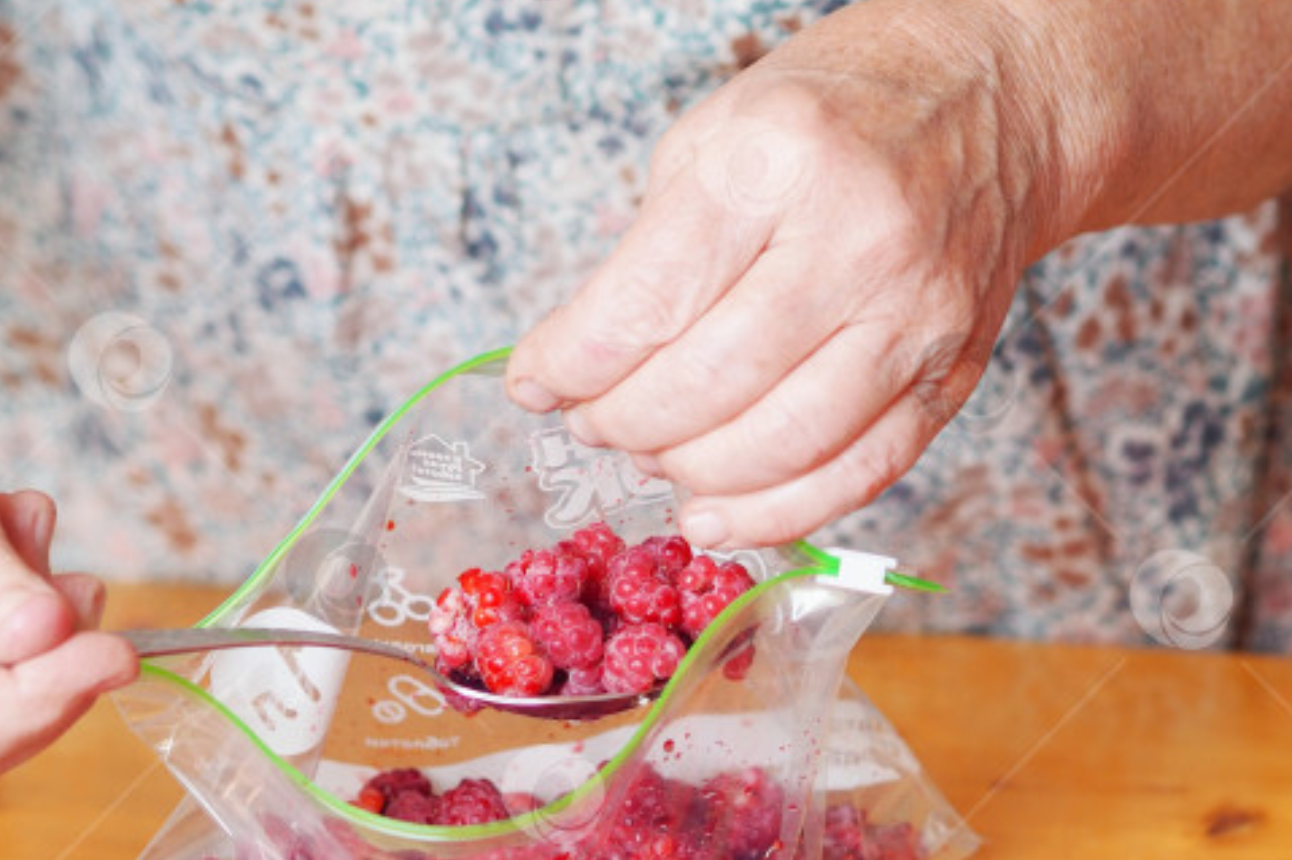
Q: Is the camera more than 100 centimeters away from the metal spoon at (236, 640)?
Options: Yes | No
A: No
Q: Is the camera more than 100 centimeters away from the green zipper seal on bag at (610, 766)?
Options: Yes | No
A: No
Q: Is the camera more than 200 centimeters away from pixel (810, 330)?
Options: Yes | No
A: No
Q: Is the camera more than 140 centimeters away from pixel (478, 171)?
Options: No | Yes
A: No
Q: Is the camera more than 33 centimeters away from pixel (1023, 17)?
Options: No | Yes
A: Yes
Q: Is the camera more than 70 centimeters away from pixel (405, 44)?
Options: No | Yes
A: Yes
